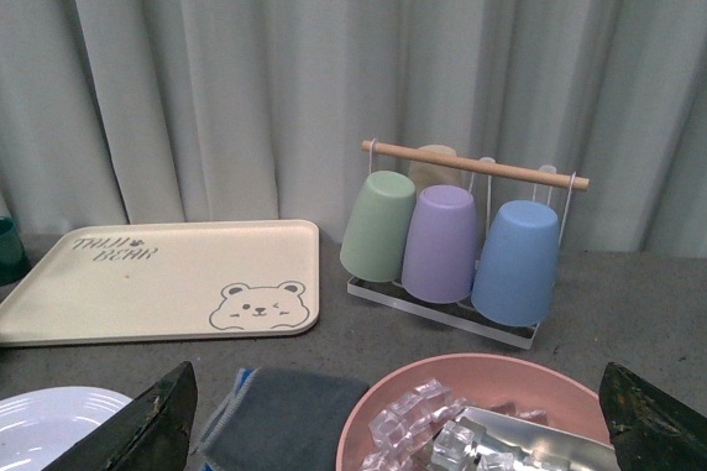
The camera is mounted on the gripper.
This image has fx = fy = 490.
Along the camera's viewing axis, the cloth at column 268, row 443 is 41.4 cm out.
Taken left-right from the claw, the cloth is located 7.5 cm left.
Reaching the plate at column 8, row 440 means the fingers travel 29.3 cm left, 26.2 cm down and 20.2 cm forward.
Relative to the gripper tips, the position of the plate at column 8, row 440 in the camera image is lower.
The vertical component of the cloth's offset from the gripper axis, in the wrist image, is 26.8 cm down.
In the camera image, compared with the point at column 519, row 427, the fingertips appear higher.
